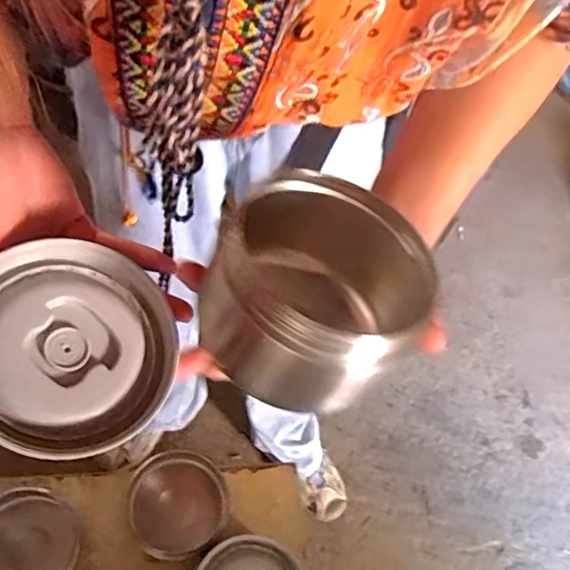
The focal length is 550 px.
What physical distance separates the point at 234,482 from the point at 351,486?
2.058 feet

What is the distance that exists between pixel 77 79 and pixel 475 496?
3.659ft

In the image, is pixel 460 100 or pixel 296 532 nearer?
pixel 460 100

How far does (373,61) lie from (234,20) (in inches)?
3.96

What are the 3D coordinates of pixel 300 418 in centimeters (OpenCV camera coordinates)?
(3.0, 26.1, 105.6)

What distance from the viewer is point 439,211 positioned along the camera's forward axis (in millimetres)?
379

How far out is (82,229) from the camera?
1.065 feet

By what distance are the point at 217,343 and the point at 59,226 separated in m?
0.120

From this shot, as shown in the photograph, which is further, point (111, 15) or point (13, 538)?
point (13, 538)

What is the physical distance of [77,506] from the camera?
1.831 ft

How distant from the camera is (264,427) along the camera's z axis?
0.993 metres

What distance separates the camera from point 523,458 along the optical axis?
1.255 metres

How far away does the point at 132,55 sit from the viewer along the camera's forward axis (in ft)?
0.859

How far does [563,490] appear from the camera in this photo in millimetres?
1216

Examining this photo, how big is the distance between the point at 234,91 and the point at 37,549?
19.27 inches

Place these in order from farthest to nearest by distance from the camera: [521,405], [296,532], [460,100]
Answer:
[521,405], [296,532], [460,100]

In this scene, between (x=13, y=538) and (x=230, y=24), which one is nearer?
(x=230, y=24)

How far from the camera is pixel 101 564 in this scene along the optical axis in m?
0.537

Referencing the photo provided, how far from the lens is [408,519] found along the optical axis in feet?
3.753

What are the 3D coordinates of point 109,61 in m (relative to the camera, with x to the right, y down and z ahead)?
(-0.086, -0.108, 0.270)

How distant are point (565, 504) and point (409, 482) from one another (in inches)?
13.35

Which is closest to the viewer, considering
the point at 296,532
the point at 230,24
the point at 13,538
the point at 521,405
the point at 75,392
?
the point at 230,24

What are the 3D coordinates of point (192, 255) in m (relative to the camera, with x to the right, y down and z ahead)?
(-0.114, -0.035, 0.667)
